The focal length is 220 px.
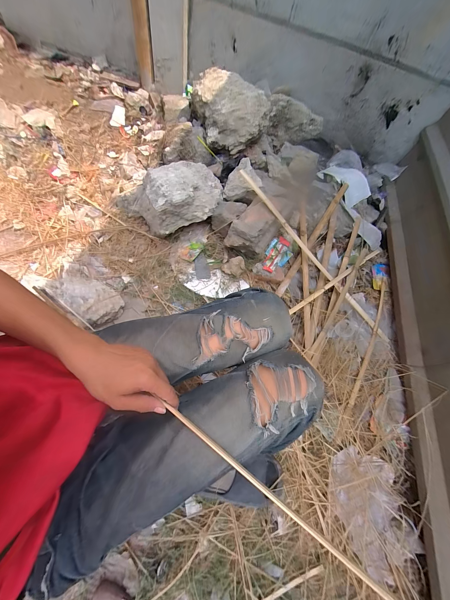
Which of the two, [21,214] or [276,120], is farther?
[276,120]

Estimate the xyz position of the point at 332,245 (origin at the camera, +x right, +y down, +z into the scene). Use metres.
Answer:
(0.477, -0.244, 0.980)

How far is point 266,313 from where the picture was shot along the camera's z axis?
37.2 cm

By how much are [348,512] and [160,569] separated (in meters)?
0.514

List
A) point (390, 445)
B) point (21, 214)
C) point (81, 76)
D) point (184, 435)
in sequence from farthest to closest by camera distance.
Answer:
point (81, 76)
point (21, 214)
point (390, 445)
point (184, 435)

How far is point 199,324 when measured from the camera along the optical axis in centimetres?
35.4

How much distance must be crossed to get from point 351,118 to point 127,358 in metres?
1.598

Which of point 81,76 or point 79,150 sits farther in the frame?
point 81,76

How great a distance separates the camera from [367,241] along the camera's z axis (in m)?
1.076

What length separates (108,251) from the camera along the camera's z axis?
89.5 cm

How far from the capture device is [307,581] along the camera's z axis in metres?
0.558

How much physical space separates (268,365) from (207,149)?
1094mm

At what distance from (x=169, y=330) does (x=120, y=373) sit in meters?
0.107

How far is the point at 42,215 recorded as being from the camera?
87.0 cm

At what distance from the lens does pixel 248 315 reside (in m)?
0.372

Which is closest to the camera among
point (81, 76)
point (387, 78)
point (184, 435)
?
point (184, 435)

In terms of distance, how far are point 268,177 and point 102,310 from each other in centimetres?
99.8

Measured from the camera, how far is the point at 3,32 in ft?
3.600

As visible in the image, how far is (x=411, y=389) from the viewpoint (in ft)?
2.491

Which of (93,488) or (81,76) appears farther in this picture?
(81,76)

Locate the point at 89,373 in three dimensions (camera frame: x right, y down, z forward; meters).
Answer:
(-0.175, 0.096, 0.286)

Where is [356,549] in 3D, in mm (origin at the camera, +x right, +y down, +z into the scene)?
(359, 681, 602)

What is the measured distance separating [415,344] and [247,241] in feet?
2.407
